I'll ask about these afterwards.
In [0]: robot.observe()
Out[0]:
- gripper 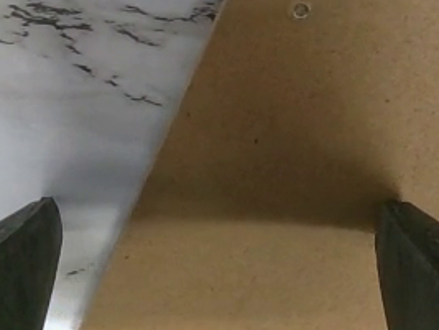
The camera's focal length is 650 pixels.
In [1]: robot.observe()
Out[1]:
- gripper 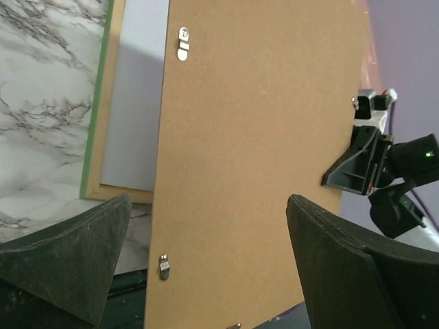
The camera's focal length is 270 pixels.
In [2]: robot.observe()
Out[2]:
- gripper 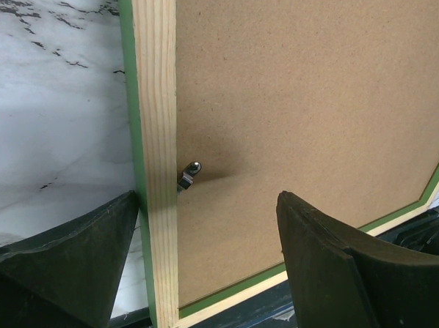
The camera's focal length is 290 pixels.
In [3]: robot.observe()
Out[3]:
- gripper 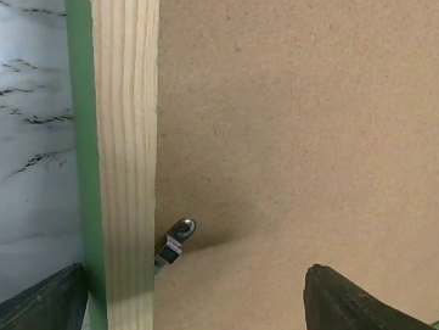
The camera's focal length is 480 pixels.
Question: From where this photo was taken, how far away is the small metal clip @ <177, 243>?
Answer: 15.2cm.

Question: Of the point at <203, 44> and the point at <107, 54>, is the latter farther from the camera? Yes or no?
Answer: No.

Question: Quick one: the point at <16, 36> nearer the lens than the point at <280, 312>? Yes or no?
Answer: Yes.

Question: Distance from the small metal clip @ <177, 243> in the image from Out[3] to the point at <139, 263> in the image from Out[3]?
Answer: 1.8cm.

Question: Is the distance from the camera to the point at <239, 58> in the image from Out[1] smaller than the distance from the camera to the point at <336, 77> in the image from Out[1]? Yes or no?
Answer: Yes.

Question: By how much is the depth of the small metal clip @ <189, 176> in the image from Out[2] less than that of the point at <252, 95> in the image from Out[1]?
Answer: 9.7cm.

